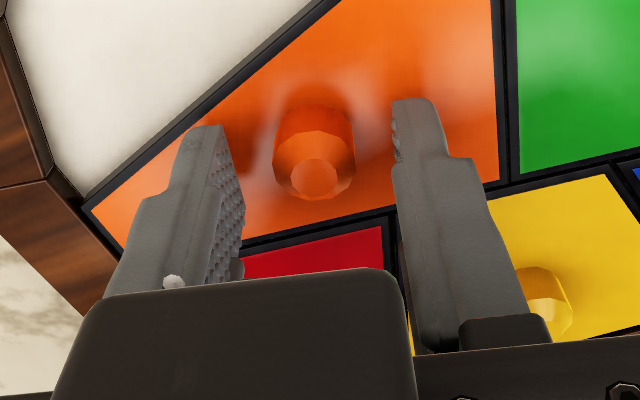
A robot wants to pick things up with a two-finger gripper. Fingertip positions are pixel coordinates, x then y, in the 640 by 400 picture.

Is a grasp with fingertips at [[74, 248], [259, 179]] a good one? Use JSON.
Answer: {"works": false, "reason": "misses"}

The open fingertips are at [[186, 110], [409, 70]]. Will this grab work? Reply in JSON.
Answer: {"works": false, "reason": "slips"}

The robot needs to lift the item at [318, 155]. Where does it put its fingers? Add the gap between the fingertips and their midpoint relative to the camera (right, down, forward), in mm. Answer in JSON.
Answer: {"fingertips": [[230, 144], [397, 148]], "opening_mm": 45, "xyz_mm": [-2, -14, 160]}

